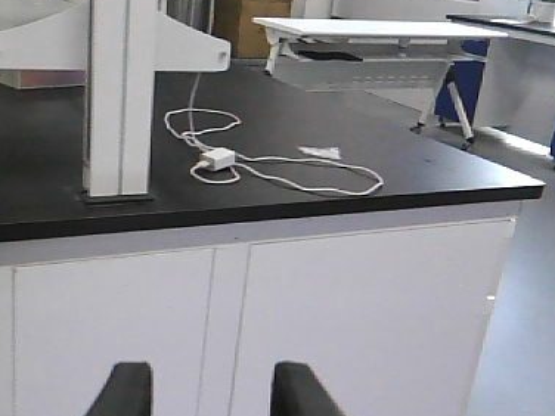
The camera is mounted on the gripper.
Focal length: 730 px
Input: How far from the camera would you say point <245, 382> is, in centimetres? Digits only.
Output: 116.5
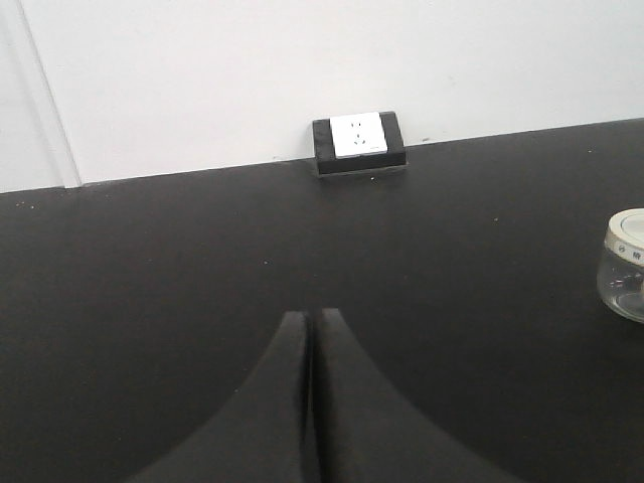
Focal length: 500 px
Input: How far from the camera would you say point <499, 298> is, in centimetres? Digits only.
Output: 48.7
